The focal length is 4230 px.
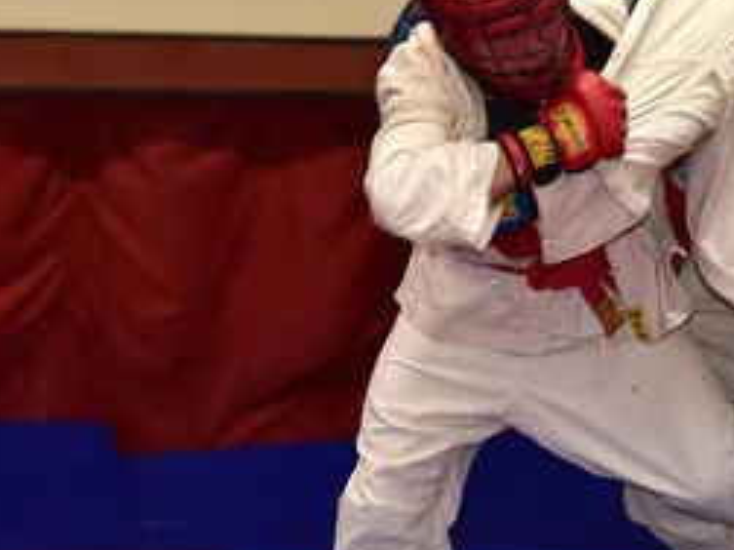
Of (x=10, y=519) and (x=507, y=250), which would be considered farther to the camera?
(x=10, y=519)

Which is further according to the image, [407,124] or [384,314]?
[384,314]

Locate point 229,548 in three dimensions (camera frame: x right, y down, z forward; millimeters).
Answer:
(-400, 795, 12305)

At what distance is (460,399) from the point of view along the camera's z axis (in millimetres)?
6481

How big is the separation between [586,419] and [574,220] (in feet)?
1.82

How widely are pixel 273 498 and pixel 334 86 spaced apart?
1230 millimetres

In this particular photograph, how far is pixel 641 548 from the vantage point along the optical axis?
12.6 metres

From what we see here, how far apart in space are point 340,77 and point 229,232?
24.4 inches

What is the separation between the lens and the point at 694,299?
7015mm

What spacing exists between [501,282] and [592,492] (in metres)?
6.25

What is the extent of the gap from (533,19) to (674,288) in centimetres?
84

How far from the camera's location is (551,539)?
1263 cm

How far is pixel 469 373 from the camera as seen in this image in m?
6.50

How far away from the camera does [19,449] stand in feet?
40.2

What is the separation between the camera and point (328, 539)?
40.7 feet

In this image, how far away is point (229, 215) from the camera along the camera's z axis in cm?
1248

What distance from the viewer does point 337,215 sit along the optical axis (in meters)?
12.5

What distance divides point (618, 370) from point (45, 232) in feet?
19.9

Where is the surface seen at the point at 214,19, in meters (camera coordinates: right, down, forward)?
(-0.45, -0.76, 12.51)

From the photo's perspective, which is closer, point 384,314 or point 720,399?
point 720,399

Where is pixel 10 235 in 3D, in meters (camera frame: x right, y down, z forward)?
(-1.03, -0.11, 12.25)
